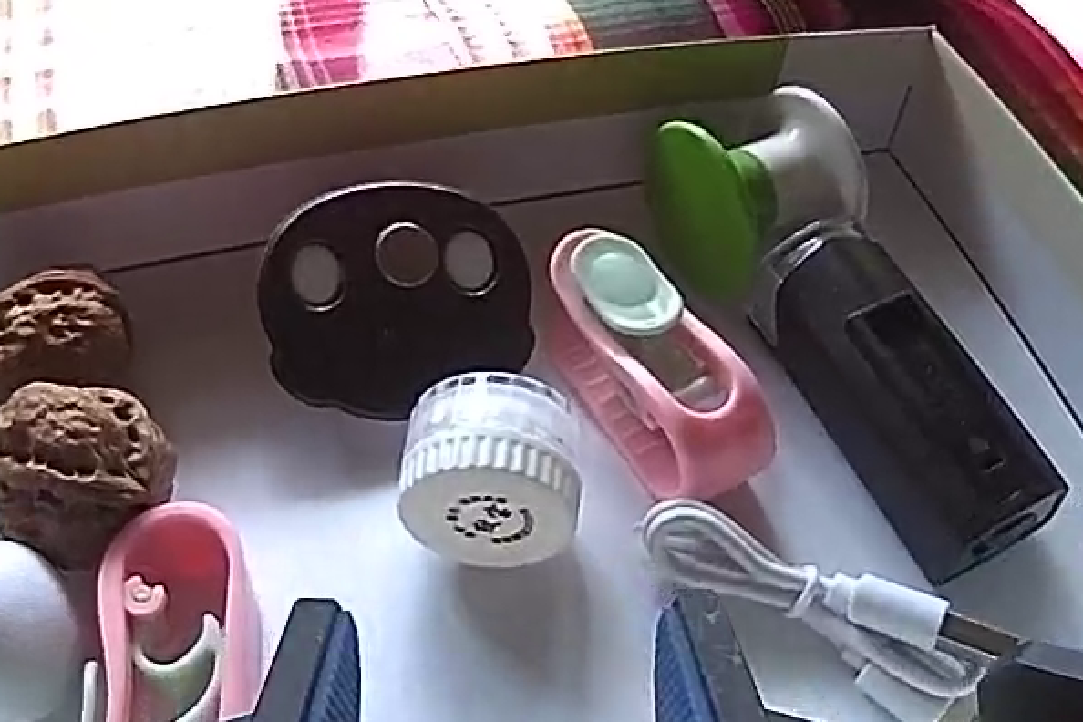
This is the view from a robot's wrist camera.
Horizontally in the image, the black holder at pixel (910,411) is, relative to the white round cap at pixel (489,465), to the right.
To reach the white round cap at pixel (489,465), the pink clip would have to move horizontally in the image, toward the left.
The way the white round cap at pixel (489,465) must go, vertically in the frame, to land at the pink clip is up.
